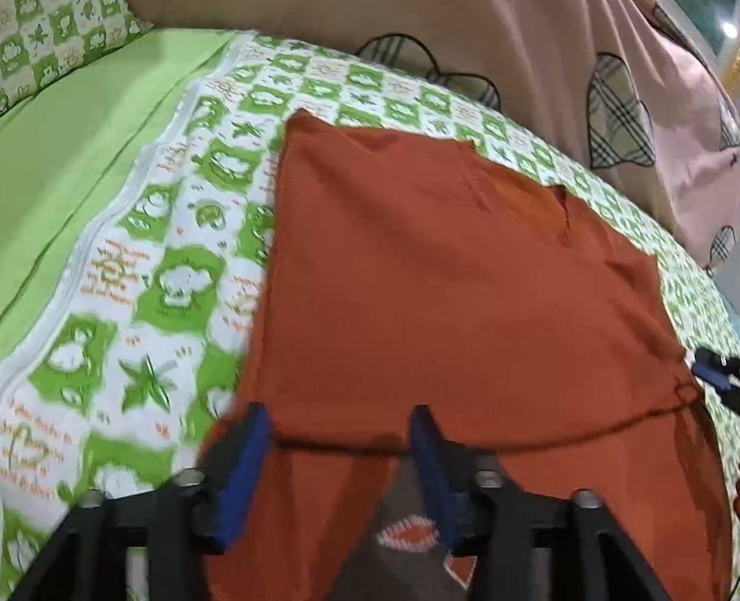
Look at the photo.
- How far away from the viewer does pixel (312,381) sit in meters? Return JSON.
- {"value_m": 0.135}
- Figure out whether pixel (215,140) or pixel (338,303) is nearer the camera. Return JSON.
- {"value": "pixel (338,303)"}
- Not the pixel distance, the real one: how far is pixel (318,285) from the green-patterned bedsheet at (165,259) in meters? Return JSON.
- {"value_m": 0.077}
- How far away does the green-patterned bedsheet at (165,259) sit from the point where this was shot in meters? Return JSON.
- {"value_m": 0.149}
